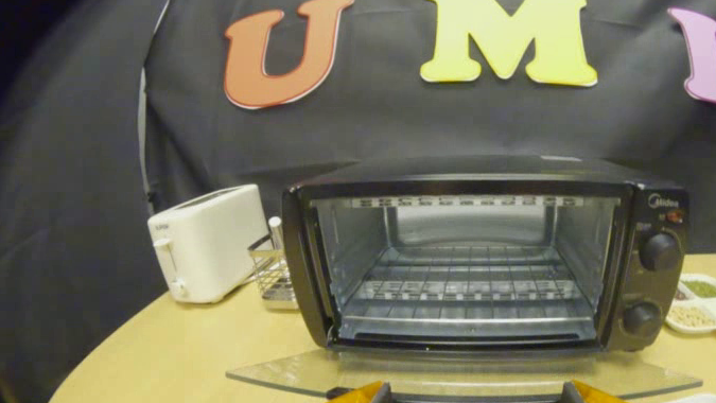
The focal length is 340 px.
Q1. At what distance from the camera does the surface at (700, 121) appear?
A: 21 centimeters
B: 44 centimeters
C: 30 centimeters
D: 63 centimeters
A1. B

Q2. I want to know how far the white toaster at (208, 241) is from the camera.
A: 51 centimeters
B: 31 centimeters
C: 19 centimeters
A2. A

Q3. distance the surface at (555, 120) and the black toaster oven at (484, 251)
A: 18 centimeters
B: 9 centimeters
C: 35 centimeters
D: 69 centimeters
A3. C

Q4. Does the surface at (555, 120) appear deeper in the image than the surface at (346, 276)?
A: Yes
B: No
A4. A

Q5. Depth order question: does the surface at (688, 336) come after the black toaster oven at (484, 251) going away from the camera?
A: No
B: Yes
A5. A

Q6. In this picture, how far from the camera is the white divided dish at (712, 302)?
A: 90 centimeters
B: 24 centimeters
C: 46 centimeters
A6. B

Q7. Please estimate how far the surface at (678, 255) lies from the white divided dish at (712, 302).
A: 87 centimeters
B: 44 centimeters
C: 169 centimeters
D: 23 centimeters
A7. D

Q8. Tell me the distance from the viewpoint to the surface at (678, 255).
A: 9 centimeters
B: 18 centimeters
C: 5 centimeters
A8. B

